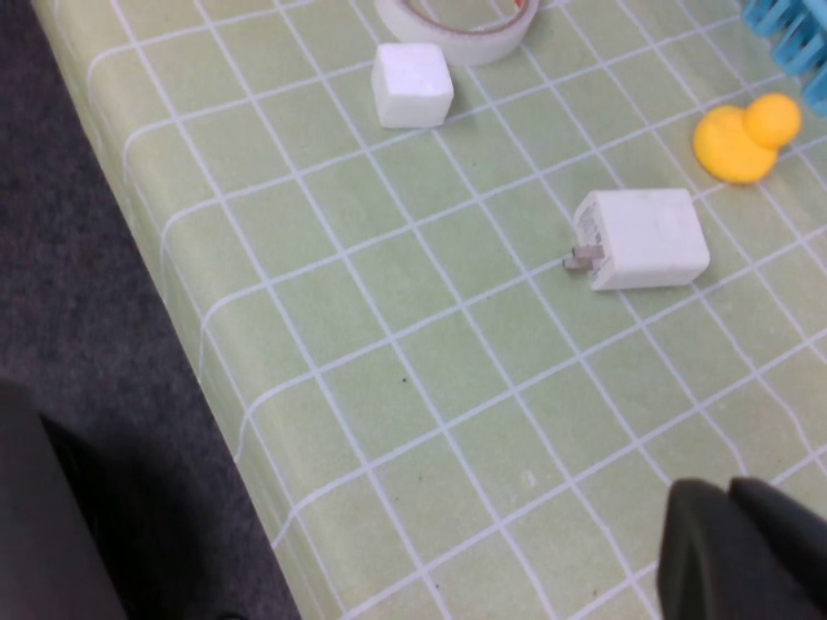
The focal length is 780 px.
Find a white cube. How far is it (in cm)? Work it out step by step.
Position in the image: (414, 85)
Endpoints: (412, 43), (412, 127)
Apparent size = 127 - 43 = 84 px
Physical size ≈ 4.0 cm
Distance from the camera = focal length · physical size / apparent size = 780 · 4.0 / 84 = 37.1 cm
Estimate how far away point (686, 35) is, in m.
0.468
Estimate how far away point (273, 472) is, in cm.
32.5
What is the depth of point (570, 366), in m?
0.367
